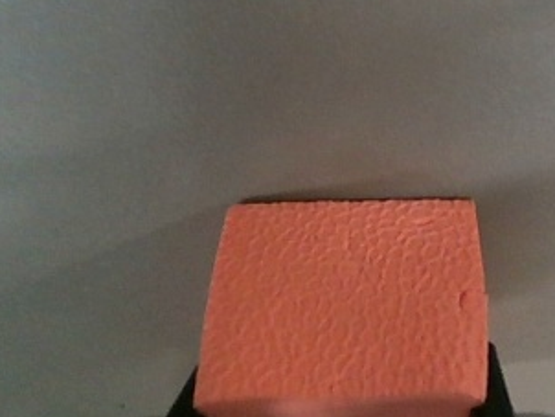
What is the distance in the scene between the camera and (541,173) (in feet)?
0.53

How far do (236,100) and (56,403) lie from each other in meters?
0.12

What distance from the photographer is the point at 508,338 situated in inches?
7.67

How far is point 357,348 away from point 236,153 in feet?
0.19

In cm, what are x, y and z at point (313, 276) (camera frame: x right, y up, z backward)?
(0.8, -1.3, -14.6)

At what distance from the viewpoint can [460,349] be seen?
131 mm

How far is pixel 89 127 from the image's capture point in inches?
6.73

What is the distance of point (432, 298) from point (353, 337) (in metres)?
0.02

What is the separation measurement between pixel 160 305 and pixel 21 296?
0.04 m

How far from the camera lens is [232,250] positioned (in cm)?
15.3

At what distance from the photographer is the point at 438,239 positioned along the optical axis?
0.15m

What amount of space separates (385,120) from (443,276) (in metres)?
0.04

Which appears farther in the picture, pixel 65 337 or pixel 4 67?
pixel 65 337

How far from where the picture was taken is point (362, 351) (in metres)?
0.14

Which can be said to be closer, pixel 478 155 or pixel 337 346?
pixel 337 346

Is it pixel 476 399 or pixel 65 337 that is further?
pixel 65 337

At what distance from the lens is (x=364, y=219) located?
0.15m

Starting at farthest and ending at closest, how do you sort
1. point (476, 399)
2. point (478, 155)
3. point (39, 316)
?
point (39, 316) > point (478, 155) > point (476, 399)

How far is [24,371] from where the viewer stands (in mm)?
223

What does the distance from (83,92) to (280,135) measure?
0.04 meters

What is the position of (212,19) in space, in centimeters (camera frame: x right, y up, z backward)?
(-1.4, 4.0, -15.1)

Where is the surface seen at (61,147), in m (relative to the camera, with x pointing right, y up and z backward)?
(-0.049, 0.015, -0.175)

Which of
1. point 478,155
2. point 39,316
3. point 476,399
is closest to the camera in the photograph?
point 476,399
